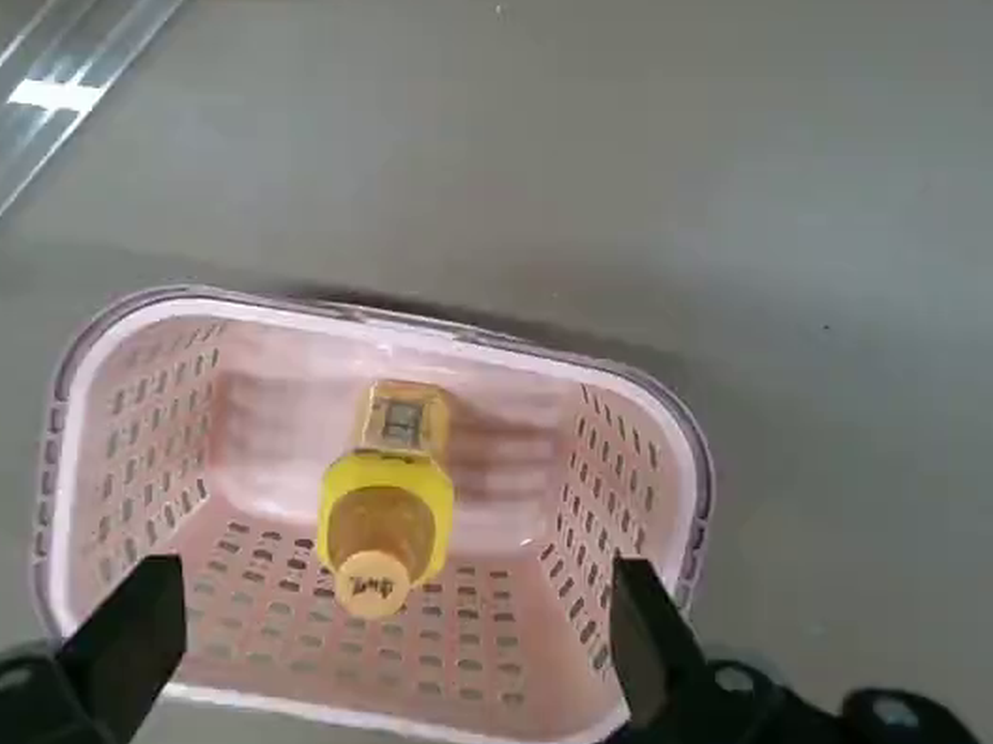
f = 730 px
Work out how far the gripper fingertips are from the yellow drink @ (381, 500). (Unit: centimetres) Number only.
15.5
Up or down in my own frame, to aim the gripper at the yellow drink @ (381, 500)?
down
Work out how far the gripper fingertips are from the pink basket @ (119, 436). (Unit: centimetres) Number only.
25.2
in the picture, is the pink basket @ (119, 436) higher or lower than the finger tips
higher
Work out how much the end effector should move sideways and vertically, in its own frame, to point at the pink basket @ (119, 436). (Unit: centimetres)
15.4 left, 2.7 down
